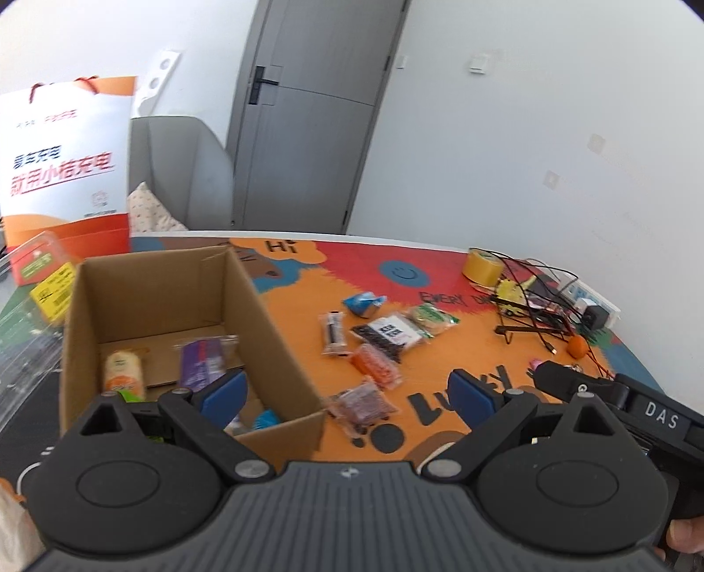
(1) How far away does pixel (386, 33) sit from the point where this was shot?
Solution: Around 150.6 centimetres.
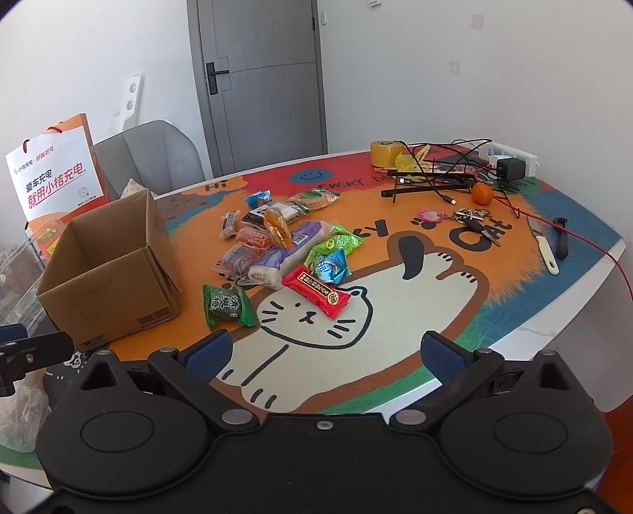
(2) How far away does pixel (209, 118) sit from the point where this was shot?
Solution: Around 173.1 centimetres.
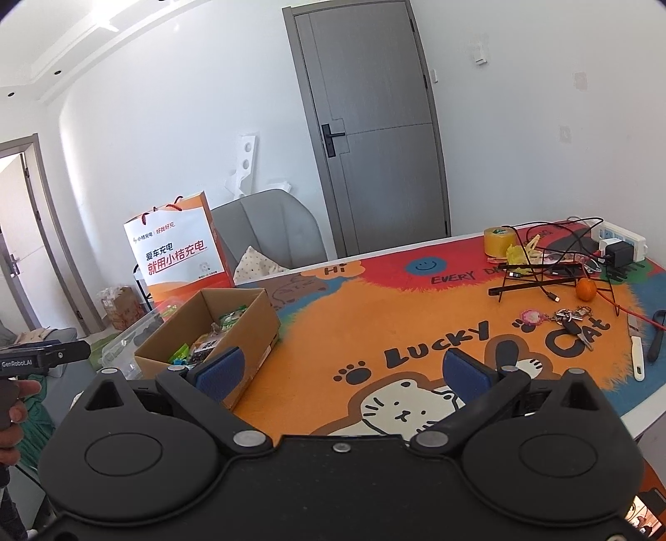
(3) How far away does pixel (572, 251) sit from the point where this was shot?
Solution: Around 52.4 centimetres.
